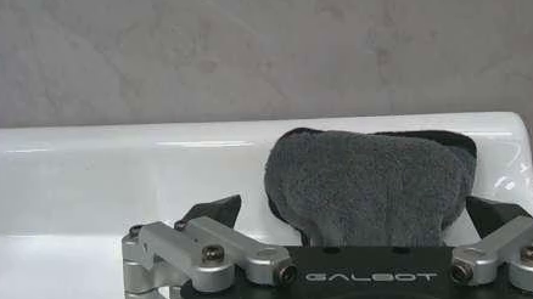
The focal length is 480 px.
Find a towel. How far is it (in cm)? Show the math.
Location: (364, 189)
Opposite edges: (264, 186), (471, 190)
Size in pixels = √((471 − 264)² + (190 − 186)²) = 207 px
Actual size ≈ 10.4 cm
Distance from the camera = focal length × actual size / size in pixels = 480 × 10.4 / 207 = 24.1 cm
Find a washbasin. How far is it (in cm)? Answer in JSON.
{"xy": [95, 146], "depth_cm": 28.3}
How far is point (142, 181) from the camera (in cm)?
28.4
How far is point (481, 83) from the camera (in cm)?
28.1
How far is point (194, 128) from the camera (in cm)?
28.9
